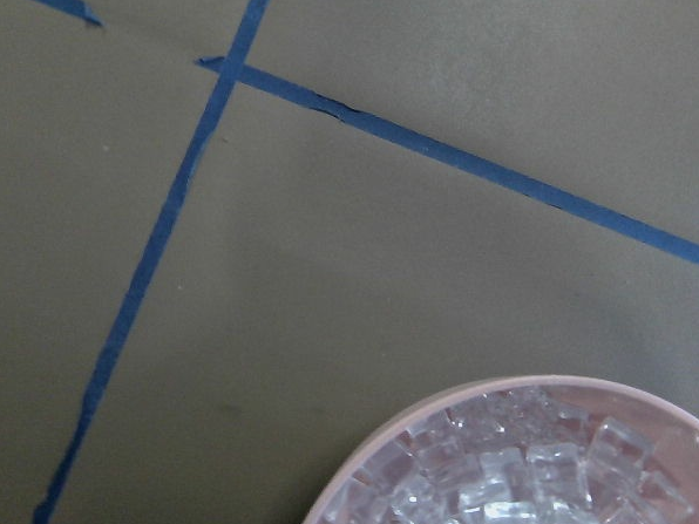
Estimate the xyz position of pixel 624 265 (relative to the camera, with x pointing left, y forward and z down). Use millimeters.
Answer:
(-151, 297, 2)

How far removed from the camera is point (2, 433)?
29.0 cm

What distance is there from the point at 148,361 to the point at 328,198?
131 mm

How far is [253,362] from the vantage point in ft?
0.961

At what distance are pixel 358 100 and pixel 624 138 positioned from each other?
14.8 centimetres

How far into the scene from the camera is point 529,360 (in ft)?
0.967

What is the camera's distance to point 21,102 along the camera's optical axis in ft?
0.965

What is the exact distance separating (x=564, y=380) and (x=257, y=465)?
6.79 inches

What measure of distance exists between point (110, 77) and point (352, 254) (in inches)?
6.37

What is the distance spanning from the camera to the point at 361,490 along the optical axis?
241 mm

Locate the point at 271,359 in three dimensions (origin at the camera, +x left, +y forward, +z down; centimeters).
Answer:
(4.2, 29.3, 5.3)

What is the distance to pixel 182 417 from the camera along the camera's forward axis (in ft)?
0.957

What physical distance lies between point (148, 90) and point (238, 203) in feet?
0.255

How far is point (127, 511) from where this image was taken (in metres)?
0.290

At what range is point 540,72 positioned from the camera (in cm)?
29.8

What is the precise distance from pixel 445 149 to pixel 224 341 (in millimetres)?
159

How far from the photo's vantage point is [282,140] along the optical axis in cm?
29.5

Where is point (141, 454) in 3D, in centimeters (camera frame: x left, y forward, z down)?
(11.2, 29.1, 10.3)
